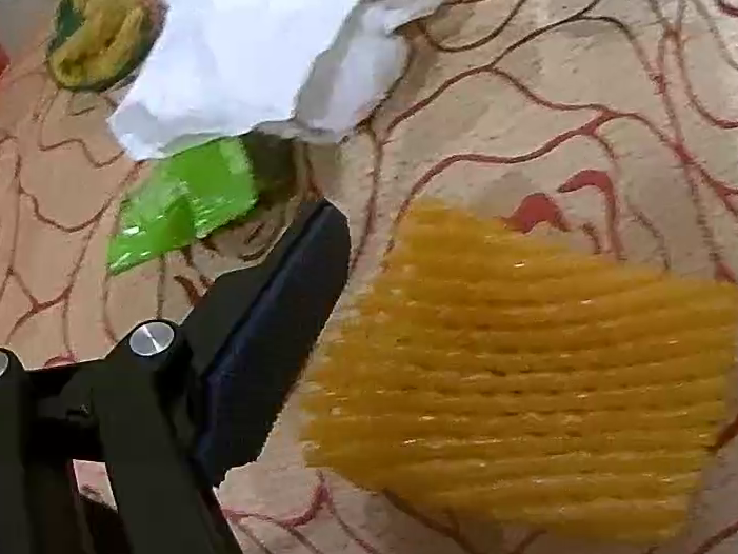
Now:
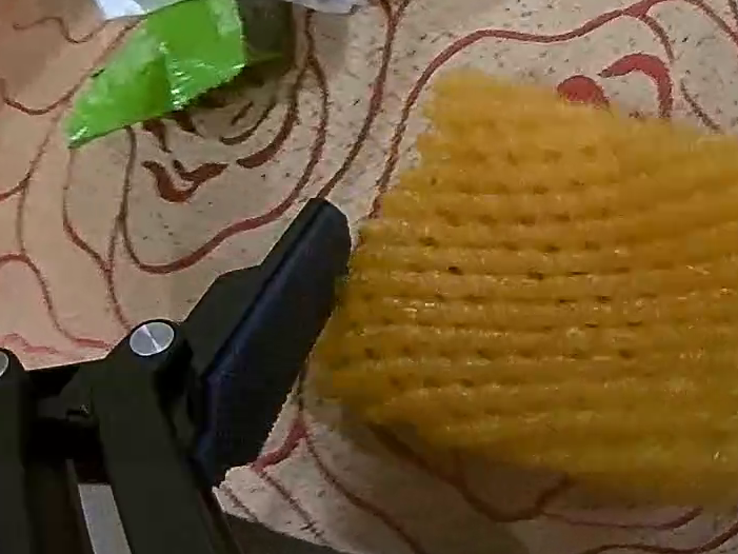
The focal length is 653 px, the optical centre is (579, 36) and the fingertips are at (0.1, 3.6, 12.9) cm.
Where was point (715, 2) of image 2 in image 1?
[656, 117]
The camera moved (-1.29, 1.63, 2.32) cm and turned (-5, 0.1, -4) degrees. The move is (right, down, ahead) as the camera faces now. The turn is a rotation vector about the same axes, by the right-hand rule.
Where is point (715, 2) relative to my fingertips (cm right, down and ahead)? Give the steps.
Match in image 1: (656, 117)
Lens distortion: small
Corrected for the turn = (656, 117) rotated by (5, -0.1, 4) degrees = (650, 65)
Parallax in x = 650 - 715 = -65 px
Pixels from centre = 650 - 579 = 71 px
Depth = (focal length * move right - pixels from centre * move ahead) / parallax = (653 * (-1.29) - 71 * 2.32) / (-65) = (-842.37 - 164.72) / (-65) = -1007.09 / (-65) = 15.5 cm
Right of the camera = (x - centre x) * depth / focal length = (715 - 579) * 15.5 / 653 = 3.2 cm
Down from the camera = (y - centre y) * depth / focal length = (2 - 36) * 15.5 / 653 = -0.8 cm
From the fingertips = (right, down, depth) - fingertips = (3.2, -0.8, 15.5) - (0.1, 3.6, 12.9) = (3.1, -4.4, 2.6) cm
Between the fingers? no
